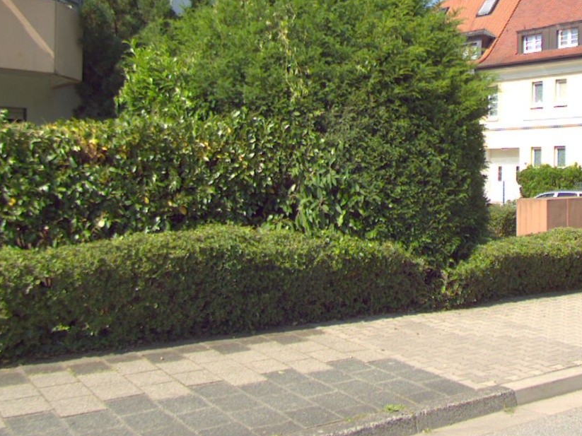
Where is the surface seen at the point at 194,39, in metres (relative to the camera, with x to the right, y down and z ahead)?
(-1.09, -1.95, 7.94)

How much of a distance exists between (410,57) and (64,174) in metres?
4.01

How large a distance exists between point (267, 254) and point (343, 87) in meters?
2.34

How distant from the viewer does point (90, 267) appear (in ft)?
18.4

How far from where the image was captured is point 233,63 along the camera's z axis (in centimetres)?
780

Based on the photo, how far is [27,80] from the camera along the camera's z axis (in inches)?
410

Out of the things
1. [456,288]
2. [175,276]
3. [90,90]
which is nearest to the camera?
[175,276]

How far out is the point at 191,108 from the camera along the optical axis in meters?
7.83

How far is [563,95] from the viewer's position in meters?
32.9

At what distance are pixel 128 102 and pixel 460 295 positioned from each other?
4.42 metres

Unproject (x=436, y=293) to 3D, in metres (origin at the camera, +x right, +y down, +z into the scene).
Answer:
(1.64, 0.82, 7.89)

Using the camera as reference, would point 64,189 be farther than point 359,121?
No

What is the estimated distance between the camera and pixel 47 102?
417 inches

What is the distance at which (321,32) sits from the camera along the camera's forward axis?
7.66m

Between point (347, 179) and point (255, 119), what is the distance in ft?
3.76

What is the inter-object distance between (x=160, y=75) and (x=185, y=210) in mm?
1834

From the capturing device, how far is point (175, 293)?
6261mm

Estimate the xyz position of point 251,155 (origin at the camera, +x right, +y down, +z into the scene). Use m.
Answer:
(-0.41, -0.63, 7.34)

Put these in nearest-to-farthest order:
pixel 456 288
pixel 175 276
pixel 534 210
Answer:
pixel 175 276, pixel 456 288, pixel 534 210

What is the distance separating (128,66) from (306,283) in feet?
11.5

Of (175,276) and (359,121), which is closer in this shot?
(175,276)

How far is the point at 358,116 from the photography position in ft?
24.5

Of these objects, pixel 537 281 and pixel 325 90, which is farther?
pixel 537 281
